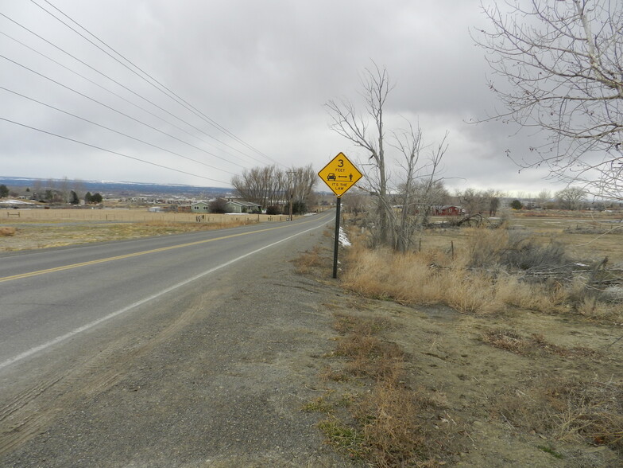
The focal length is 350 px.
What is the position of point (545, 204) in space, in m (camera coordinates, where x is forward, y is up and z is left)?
(4.05, 0.34, -2.74)

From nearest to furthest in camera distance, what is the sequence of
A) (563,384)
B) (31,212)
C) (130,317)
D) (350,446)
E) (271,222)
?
1. (350,446)
2. (563,384)
3. (130,317)
4. (271,222)
5. (31,212)

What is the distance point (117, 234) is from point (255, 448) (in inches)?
1054

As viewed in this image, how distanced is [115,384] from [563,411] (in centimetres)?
429

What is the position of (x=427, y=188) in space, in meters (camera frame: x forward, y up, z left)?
(14.98, 1.97, -5.00)

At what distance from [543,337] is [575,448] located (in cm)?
361

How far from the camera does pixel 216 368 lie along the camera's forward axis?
144 inches

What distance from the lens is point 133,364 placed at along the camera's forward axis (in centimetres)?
367

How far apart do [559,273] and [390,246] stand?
6.34m

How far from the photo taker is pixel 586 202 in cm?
342

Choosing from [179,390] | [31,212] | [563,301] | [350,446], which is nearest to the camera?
[350,446]

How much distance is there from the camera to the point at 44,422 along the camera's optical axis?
266 cm

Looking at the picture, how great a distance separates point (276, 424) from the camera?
9.01ft

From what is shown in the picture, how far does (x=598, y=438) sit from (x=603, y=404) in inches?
28.0

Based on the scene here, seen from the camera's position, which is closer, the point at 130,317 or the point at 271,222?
the point at 130,317

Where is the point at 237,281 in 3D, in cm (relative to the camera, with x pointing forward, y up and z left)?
(809, -110, 173)

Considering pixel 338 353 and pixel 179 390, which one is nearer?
pixel 179 390

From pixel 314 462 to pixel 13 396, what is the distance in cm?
268

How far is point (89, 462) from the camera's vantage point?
2.26m

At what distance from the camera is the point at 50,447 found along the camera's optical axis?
2.38 m

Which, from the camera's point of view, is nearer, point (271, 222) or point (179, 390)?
point (179, 390)

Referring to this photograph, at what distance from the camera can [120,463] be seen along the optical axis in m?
2.25

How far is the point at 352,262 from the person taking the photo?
40.9 ft
